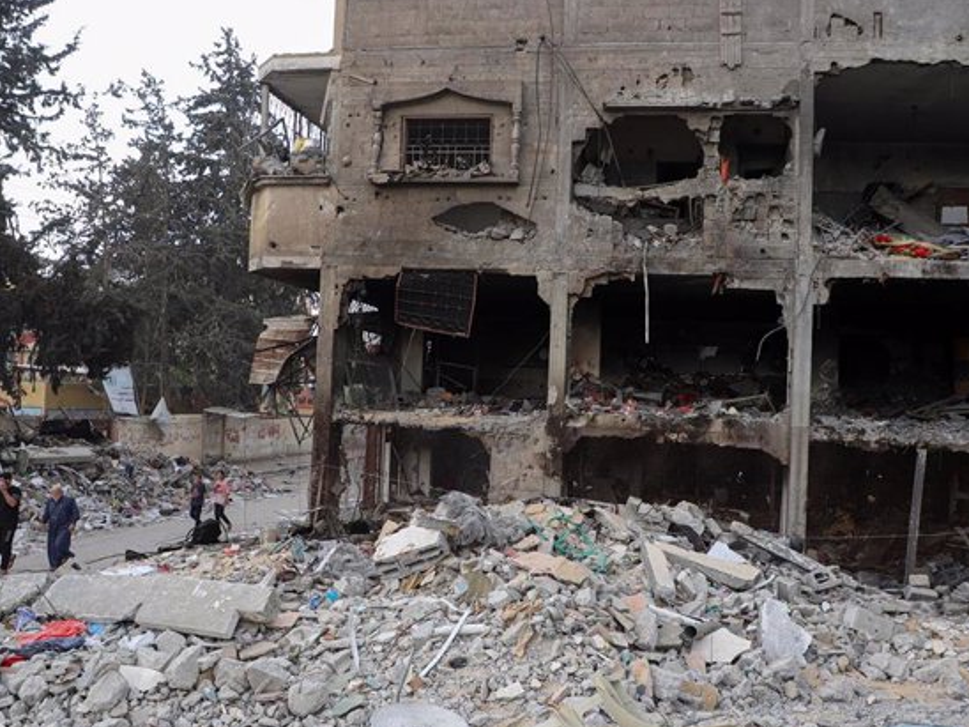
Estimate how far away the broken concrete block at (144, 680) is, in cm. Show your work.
Edges: (119, 671), (164, 680)
True size: about 38.8 cm
Size in pixels = sqrt((164 - 119)^2 + (680 - 671)^2) = 46 px
Focal length: about 850 px
Distance = focal length * true size / size in pixels = 850 * 38.8 / 46 = 717.0 cm
